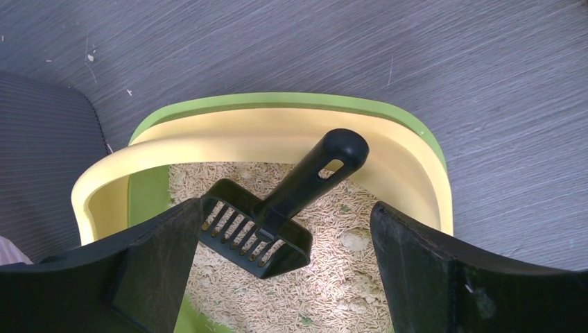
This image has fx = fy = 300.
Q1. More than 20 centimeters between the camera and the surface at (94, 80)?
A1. Yes

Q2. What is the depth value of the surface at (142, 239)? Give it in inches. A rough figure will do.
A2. 4 inches.

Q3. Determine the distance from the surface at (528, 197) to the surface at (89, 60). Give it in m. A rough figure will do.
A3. Around 0.49 meters, point to point.

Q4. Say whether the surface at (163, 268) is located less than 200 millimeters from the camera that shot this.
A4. Yes

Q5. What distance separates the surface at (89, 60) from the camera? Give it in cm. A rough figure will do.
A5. Depth: 36 centimeters.

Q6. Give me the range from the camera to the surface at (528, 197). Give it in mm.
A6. The camera is 272 millimeters from the surface at (528, 197).

